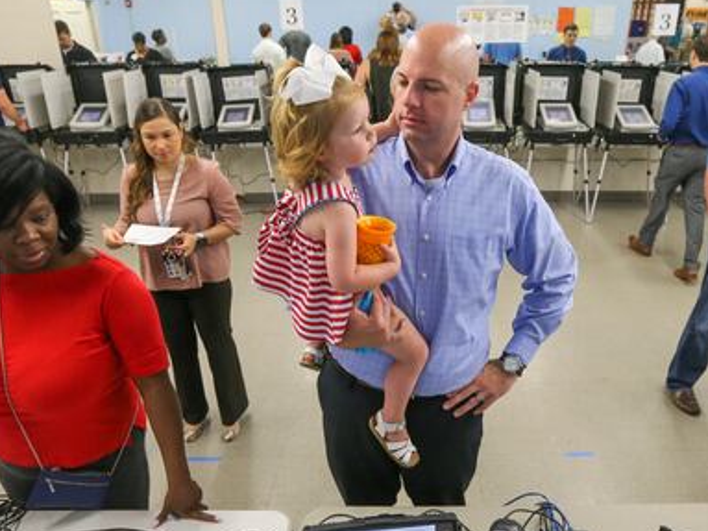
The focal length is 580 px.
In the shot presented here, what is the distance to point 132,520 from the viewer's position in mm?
1263

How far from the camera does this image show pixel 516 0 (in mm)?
9990

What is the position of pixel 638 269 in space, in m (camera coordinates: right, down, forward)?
(2.16, 0.03, 4.19)

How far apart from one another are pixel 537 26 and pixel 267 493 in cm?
1005

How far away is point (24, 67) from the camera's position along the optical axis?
5.78 m

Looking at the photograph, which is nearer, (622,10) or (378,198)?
(378,198)

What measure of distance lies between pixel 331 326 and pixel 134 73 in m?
4.94

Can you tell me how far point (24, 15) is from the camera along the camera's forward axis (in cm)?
596

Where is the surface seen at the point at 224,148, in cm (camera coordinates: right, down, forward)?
(-129, -118, 607)

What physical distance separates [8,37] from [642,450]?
6.56 meters

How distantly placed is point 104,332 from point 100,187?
548 centimetres

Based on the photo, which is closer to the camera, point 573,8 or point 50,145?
point 50,145

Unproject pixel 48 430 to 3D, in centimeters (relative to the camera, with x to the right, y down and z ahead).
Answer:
(-62, 34, 128)

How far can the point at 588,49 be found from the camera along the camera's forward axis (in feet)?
33.8

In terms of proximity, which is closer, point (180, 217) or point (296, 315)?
point (296, 315)

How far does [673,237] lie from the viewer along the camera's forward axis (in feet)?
15.8

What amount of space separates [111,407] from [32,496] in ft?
0.76

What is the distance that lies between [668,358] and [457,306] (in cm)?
237

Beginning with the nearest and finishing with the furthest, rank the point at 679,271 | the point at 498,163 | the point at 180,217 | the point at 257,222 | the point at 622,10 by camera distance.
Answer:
the point at 498,163 → the point at 180,217 → the point at 679,271 → the point at 257,222 → the point at 622,10

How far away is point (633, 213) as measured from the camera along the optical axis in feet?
18.1

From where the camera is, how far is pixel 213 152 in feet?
18.7

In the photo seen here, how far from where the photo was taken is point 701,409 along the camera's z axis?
8.44ft

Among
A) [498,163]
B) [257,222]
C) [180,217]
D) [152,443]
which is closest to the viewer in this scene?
[498,163]
